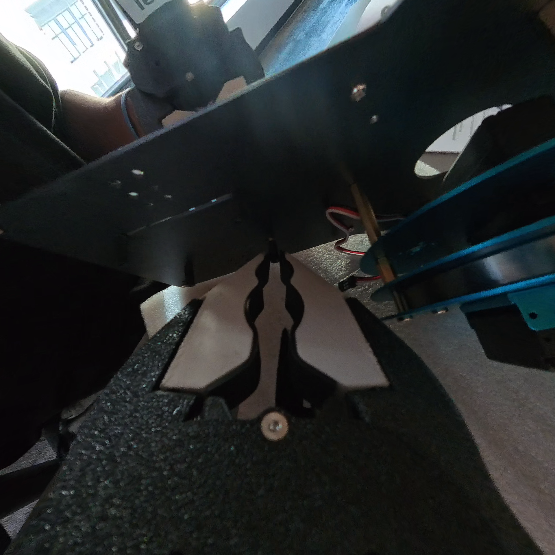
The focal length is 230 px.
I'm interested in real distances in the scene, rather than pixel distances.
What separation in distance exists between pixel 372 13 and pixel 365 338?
50.1 cm

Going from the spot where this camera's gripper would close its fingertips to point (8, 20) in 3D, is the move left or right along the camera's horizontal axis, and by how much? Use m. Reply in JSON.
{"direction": "left", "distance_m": 1.633}

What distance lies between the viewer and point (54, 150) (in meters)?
0.23

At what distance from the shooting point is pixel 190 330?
0.08 metres

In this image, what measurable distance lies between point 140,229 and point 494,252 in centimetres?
14.0

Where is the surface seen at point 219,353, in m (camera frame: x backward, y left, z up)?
(-0.073, 0.018, -0.024)

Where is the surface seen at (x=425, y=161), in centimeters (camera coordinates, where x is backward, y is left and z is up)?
(-21.3, -13.6, 10.6)

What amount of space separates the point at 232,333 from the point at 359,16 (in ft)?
1.76

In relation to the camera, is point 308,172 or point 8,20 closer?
point 308,172

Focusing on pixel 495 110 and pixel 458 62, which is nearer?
pixel 458 62

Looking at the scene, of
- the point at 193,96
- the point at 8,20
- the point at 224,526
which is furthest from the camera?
the point at 8,20

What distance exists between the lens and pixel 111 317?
0.29 meters

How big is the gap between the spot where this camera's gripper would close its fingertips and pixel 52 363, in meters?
0.28

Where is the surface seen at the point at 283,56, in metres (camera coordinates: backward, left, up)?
(-1.911, -0.046, 1.816)

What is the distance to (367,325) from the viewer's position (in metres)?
0.08

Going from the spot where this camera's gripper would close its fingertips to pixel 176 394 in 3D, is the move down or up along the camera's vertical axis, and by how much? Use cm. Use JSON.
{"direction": "down", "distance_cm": 4.6}

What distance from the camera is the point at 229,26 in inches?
65.91

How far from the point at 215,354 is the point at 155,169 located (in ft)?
0.23

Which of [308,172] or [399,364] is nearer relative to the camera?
[399,364]

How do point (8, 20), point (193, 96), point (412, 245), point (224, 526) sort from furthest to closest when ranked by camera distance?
point (8, 20) > point (193, 96) > point (412, 245) > point (224, 526)

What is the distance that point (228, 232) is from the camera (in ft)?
0.45

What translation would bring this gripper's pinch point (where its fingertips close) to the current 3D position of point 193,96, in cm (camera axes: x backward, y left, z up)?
(-0.8, 5.7, 10.9)

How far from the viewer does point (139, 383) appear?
0.06m

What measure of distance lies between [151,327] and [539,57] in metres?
0.26

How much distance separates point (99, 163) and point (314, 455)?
0.345 feet

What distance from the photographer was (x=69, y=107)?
0.895 feet

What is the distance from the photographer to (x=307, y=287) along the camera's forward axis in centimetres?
10.1
